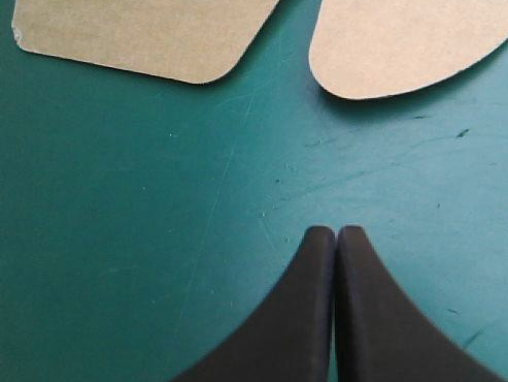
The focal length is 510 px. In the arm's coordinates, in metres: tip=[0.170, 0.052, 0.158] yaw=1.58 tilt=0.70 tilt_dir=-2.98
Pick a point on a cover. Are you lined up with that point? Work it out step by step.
Cover: pixel (155, 8)
Spot straight below the gripper: (357, 278)
Offset right in the picture ≈ -0.097 m
Offset up in the picture ≈ 0.123 m
Picture right, in the arm's axes = (cos(yaw), sin(yaw)) = (cos(1.58), sin(1.58)) = (-0.009, 1.000)
Picture up, in the arm's axes = (-sin(yaw), cos(yaw)) = (-1.000, -0.009)
Move = offset right × picture right + offset up × picture up = -0.097 × (-0.009, 1.000) + 0.123 × (-1.000, -0.009) = (-0.122, -0.098) m
Goal = tip + move = (0.170, 0.052) + (-0.122, -0.098) = (0.048, -0.046) m
Distance to move = √((-0.122)² + (-0.098)²) = 0.156 m
Lined up (within 0.02 m)? 0.156 ≥ 0.02, so no
